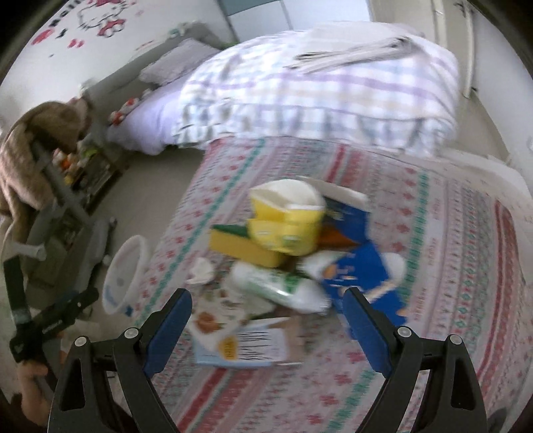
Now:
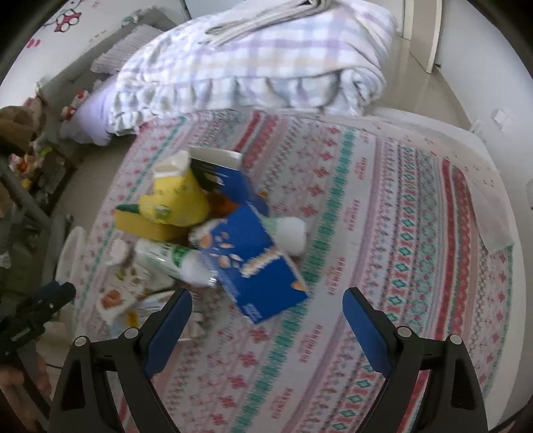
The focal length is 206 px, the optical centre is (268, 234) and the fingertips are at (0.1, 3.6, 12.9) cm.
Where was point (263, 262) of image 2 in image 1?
[378, 293]
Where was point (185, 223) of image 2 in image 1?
[300, 253]
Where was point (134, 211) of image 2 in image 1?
[241, 234]
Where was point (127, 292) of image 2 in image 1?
[223, 315]
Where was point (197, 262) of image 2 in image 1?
[312, 291]
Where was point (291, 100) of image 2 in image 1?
[377, 139]
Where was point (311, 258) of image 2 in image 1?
[402, 289]
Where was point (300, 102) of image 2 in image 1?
[386, 142]
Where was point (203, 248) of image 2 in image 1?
[325, 279]
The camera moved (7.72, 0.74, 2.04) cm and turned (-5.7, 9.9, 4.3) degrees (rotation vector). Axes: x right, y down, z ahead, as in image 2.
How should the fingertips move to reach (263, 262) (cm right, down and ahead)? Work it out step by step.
In image 1: (378, 293)
Lens distortion: too large to triangulate
Depth by eye ≈ 15.9 cm
Right of the camera = (x - centre x) * depth / focal length = (263 - 268) * 15.9 / 206 = -0.4 cm
Down from the camera = (y - centre y) * depth / focal length = (262 - 234) * 15.9 / 206 = 2.2 cm
From the fingertips = (right, down, depth) - fingertips = (-0.4, 2.2, 15.9) - (0.1, 3.6, 12.9) = (-0.5, -1.4, 3.0) cm
Would closing now pinch that exact spot? no
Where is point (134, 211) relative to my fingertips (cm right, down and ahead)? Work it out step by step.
In image 1: (241, 234)
Lens distortion: too large to triangulate
Depth by eye ≈ 18.9 cm
Right of the camera ≈ -14.5 cm
Down from the camera ≈ -2.6 cm
From the fingertips = (right, down, depth) - fingertips = (-14.5, -2.6, 18.9) - (0.1, 3.6, 12.9) = (-14.6, -6.2, 6.0) cm
Would closing now pinch that exact spot? no
